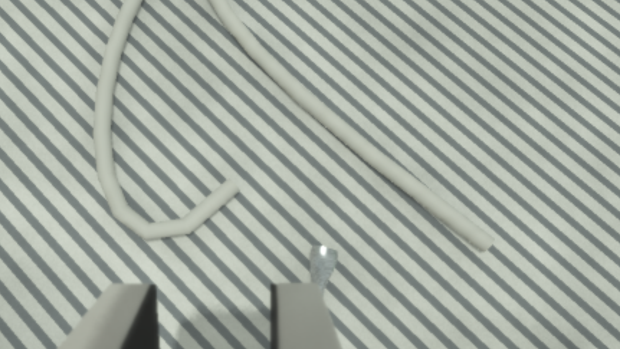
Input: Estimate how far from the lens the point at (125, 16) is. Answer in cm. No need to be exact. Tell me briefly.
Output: The point at (125, 16) has a depth from the camera of 23 centimeters.
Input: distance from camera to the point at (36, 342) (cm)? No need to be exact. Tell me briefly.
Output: The point at (36, 342) is at a depth of 19 centimeters.
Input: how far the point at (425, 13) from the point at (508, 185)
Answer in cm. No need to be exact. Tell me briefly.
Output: Measured point to point, the point at (425, 13) and the point at (508, 185) are 9 centimeters apart.
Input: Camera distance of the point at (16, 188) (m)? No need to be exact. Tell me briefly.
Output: Relative to the camera, the point at (16, 188) sits at a depth of 0.21 meters.
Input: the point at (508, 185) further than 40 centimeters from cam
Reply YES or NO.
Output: NO
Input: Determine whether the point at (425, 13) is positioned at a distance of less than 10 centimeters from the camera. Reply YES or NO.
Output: NO
